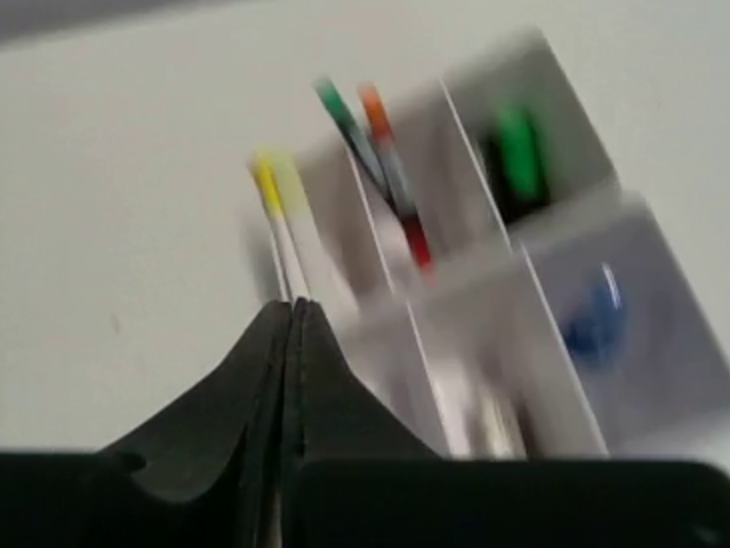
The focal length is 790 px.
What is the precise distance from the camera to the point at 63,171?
503 mm

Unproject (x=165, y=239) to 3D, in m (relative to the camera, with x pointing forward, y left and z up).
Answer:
(0.474, 0.122, 0.022)

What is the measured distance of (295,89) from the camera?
531 millimetres

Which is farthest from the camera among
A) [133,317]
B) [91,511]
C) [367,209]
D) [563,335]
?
[133,317]

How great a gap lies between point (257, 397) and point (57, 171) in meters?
0.455

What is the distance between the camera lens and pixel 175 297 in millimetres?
454

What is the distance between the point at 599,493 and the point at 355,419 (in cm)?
6.0

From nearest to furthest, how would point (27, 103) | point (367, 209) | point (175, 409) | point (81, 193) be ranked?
point (175, 409) → point (367, 209) → point (81, 193) → point (27, 103)

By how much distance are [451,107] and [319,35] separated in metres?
0.220

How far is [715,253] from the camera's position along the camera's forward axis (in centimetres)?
45.7

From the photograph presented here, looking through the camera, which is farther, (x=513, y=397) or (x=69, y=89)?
(x=69, y=89)

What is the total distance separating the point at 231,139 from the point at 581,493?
49.8 centimetres

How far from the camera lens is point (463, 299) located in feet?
1.145

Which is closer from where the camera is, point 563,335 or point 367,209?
point 563,335

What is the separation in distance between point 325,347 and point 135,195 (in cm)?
40.1

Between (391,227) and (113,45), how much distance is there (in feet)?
0.940

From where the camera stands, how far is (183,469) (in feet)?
0.244

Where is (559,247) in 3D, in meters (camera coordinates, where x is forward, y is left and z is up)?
(0.329, -0.080, 0.011)

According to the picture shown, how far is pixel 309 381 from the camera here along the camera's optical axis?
0.343 ft

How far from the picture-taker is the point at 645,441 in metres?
0.312

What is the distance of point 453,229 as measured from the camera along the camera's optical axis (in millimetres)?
420

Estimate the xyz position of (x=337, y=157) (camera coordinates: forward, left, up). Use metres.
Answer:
(0.397, 0.015, 0.060)

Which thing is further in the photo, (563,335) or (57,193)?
(57,193)
